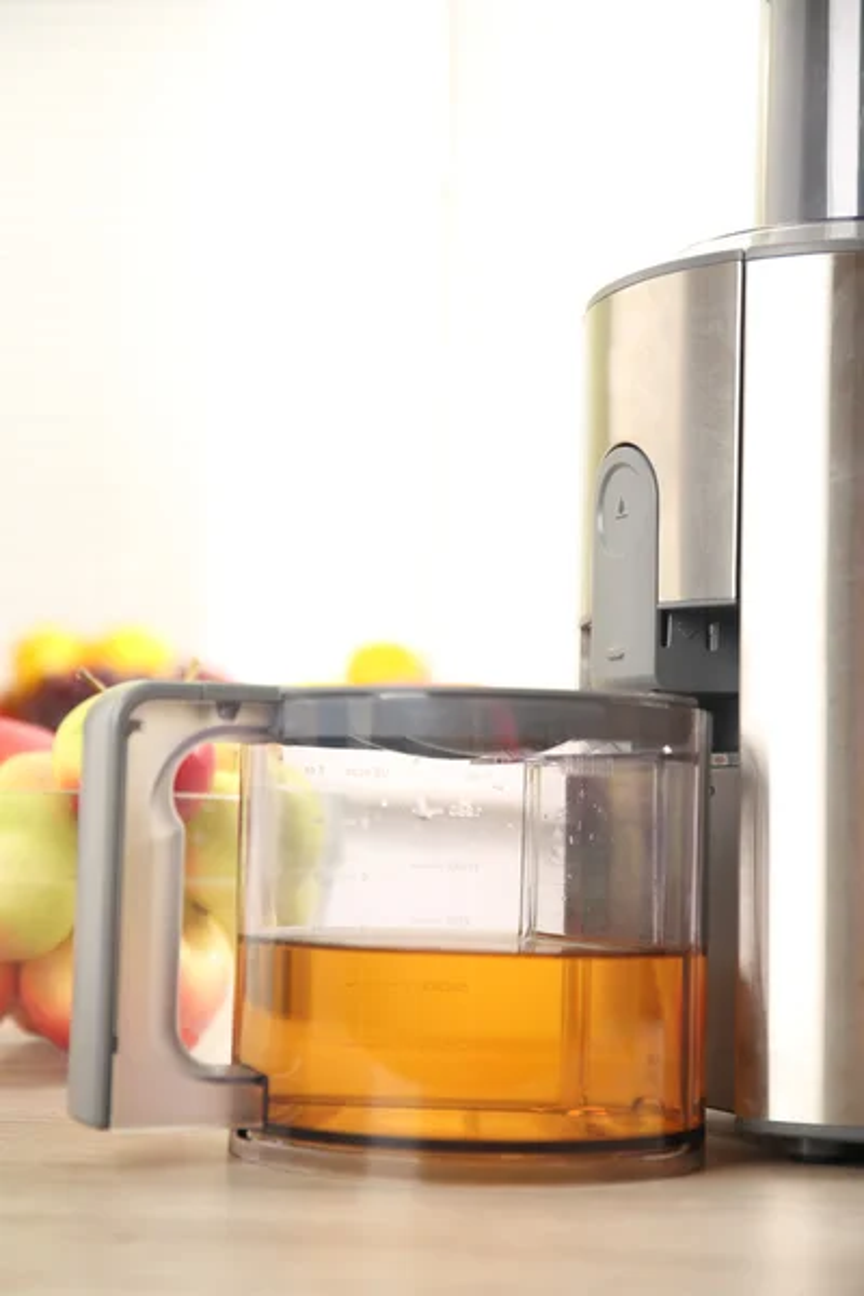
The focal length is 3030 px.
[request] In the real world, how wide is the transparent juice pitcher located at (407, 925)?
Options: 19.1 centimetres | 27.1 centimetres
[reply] 19.1 centimetres
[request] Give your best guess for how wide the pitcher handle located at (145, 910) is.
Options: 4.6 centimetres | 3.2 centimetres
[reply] 3.2 centimetres
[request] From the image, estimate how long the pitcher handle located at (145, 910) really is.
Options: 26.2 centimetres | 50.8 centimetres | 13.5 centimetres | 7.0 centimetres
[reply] 13.5 centimetres
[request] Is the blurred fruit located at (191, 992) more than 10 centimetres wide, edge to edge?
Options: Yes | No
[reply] No
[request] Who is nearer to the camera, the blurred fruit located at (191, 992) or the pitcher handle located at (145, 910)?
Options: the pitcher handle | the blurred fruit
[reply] the pitcher handle
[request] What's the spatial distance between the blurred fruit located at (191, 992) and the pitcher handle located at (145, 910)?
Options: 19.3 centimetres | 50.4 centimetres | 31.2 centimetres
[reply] 19.3 centimetres
